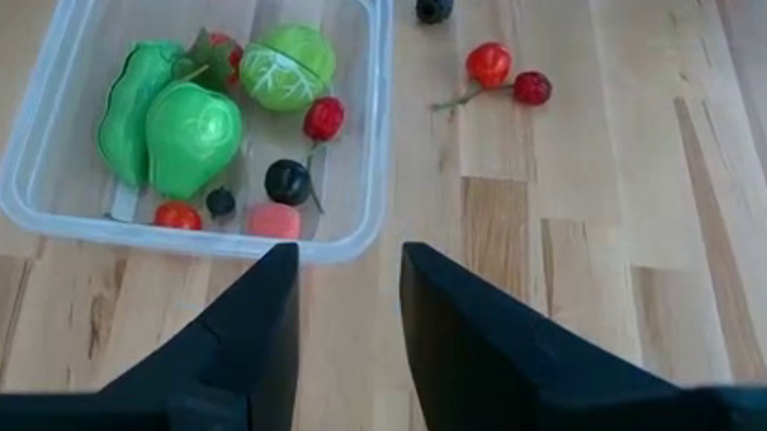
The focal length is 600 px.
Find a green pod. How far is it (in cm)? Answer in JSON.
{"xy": [147, 73], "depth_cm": 33.9}
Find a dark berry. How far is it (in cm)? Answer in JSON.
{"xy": [435, 2], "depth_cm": 38.1}
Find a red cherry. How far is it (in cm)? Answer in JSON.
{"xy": [532, 86], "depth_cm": 36.2}
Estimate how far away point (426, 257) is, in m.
0.098
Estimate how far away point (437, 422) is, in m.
0.085
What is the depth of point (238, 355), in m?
0.065
